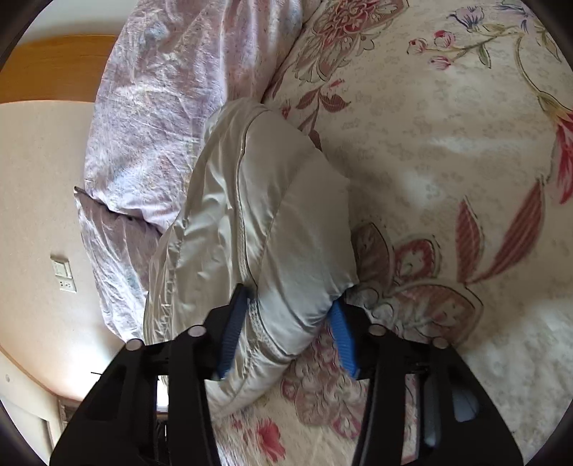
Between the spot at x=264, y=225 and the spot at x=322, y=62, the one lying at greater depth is the spot at x=322, y=62.
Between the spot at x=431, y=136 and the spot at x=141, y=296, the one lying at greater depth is the spot at x=141, y=296.
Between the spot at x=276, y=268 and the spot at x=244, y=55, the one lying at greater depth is the spot at x=244, y=55.
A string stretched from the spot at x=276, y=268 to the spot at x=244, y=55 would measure 11 inches.
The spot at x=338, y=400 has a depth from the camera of 4 inches.
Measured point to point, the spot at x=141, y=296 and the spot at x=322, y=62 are 24 inches apart.
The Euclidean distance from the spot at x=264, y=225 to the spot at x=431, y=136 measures 4 inches.
